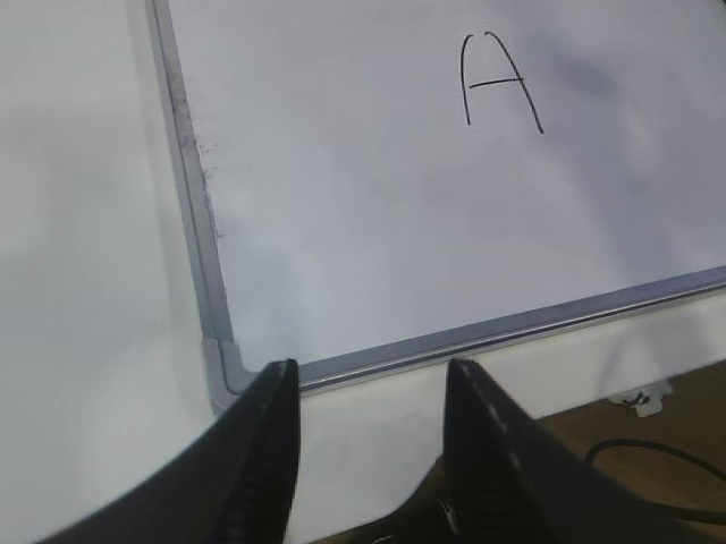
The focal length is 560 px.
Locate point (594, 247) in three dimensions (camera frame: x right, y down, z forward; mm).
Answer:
(163, -4, 395)

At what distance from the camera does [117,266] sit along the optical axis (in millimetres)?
349

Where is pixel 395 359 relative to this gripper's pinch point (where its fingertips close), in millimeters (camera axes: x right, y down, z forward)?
(17, 30, 220)

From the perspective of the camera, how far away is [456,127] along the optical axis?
426 mm

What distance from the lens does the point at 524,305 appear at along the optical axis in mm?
368

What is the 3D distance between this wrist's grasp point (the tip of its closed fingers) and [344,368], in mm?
216

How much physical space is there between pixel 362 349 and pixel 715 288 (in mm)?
261

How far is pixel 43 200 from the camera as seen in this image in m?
0.363

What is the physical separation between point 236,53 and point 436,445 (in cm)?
31.7

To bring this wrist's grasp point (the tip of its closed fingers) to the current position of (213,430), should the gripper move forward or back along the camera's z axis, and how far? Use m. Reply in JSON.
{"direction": "back", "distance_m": 0.032}

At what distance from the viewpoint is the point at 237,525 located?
0.068 metres

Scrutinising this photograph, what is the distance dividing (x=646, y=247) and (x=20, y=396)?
0.409 m

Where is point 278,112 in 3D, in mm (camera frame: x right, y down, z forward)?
(-62, -103, 410)

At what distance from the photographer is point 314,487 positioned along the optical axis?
309 mm

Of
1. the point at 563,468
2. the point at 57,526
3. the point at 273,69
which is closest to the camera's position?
the point at 563,468

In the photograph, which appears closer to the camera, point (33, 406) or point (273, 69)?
point (33, 406)

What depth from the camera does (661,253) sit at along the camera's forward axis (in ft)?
1.317

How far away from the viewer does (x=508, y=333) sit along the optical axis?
14.02 inches

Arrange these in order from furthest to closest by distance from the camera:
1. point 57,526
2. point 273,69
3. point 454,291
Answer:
point 273,69, point 454,291, point 57,526

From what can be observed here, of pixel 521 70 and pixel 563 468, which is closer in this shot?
pixel 563 468

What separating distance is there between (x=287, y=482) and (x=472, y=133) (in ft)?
1.185

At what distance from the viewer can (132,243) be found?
1.173ft

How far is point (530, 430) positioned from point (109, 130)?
1.256 feet

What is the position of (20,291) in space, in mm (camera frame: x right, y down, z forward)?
(-203, 23, 335)

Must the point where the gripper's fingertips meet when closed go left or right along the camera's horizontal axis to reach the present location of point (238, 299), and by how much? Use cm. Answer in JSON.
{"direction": "left", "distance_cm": 7.9}

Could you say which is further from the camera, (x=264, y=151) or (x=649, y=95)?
(x=649, y=95)

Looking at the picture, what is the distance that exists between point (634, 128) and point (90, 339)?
423 millimetres
